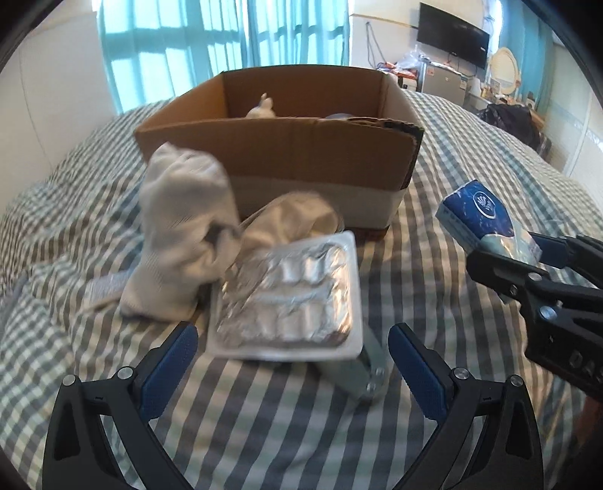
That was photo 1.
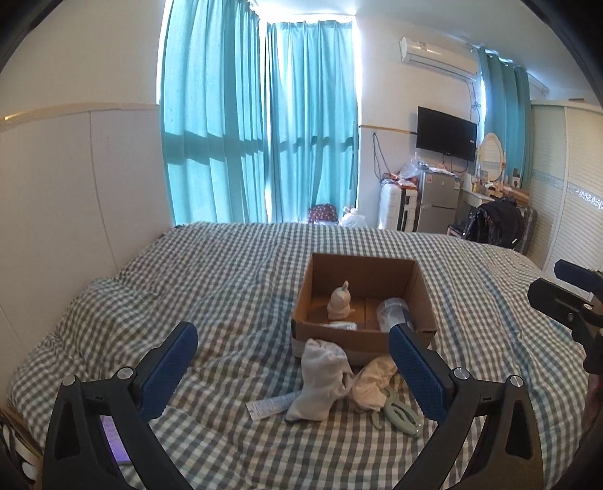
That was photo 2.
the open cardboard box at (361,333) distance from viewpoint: 29.4 centimetres
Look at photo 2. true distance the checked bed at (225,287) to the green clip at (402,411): 43.6 centimetres
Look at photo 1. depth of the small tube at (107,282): 15.6 centimetres
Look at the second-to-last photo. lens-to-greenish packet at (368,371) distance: 11.9 centimetres
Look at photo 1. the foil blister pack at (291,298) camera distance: 11.9 centimetres
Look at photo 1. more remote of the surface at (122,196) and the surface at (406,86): the surface at (406,86)
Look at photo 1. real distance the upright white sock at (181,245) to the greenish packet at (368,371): 12.4 centimetres
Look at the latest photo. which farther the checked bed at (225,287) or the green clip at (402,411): the checked bed
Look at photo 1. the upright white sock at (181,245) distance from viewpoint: 10.6 centimetres
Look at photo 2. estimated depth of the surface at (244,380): 31.5 centimetres
